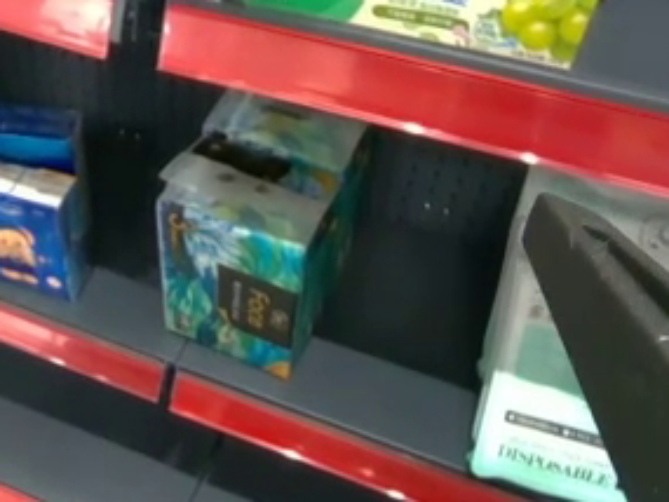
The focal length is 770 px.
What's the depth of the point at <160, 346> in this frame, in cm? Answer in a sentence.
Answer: The z-distance from the camera to the point at <160, 346> is 68.0 cm.
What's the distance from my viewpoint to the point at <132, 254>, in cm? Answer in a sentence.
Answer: The point at <132, 254> appears at a camera distance of 74.5 cm.
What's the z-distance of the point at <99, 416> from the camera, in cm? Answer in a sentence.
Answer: The range from the camera to the point at <99, 416> is 93.5 cm.
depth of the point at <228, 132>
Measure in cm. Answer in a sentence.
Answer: In camera coordinates, the point at <228, 132> has a depth of 62.6 cm.
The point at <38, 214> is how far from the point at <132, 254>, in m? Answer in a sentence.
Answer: A straight line from the point at <132, 254> to the point at <38, 214> would be 0.142 m long.
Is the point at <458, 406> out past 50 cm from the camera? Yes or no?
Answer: Yes
